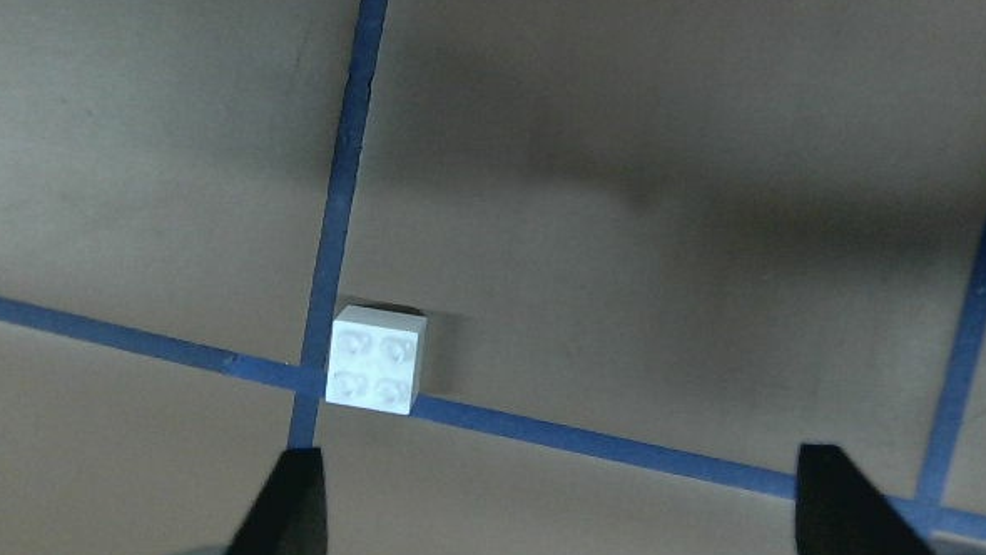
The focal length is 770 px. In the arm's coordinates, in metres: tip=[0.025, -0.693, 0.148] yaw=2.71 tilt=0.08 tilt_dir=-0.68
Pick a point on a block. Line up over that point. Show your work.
Block: pixel (375, 351)
Spot straight below the gripper: (566, 296)
Gap right in the picture ≈ -0.071 m
Gap up in the picture ≈ -0.016 m
Picture right, in the arm's axes = (cos(yaw), sin(yaw)) = (cos(2.71), sin(2.71)) = (-0.908, 0.418)
Picture up, in the arm's axes = (-sin(yaw), cos(yaw)) = (-0.418, -0.908)
Move = gap right * picture right + gap up * picture up = -0.071 * (-0.908, 0.418) + (-0.016) * (-0.418, -0.908) = (0.071, -0.015) m
Target = tip + move = (0.025, -0.693) + (0.071, -0.015) = (0.096, -0.708) m
Length of the move = sqrt(0.071^2 + (-0.015)^2) = 0.073 m
Lined up before moving (within 0.02 m)? 0.073 >= 0.02, so no
